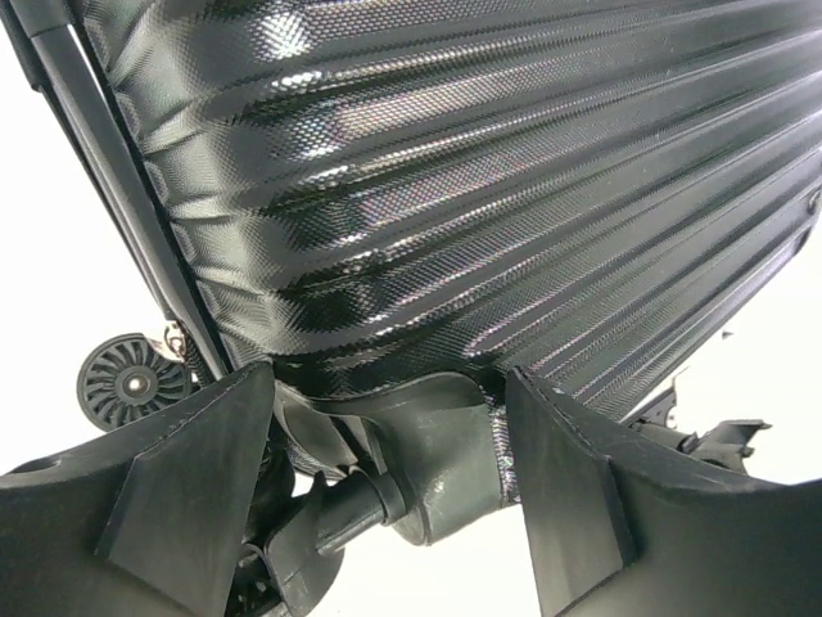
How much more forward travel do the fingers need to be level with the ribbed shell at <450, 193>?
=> 2.6cm
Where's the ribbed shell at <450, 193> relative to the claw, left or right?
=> right
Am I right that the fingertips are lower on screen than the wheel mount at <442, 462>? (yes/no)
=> no
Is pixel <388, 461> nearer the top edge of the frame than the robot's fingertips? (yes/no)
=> no
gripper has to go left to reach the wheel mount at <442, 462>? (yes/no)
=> no
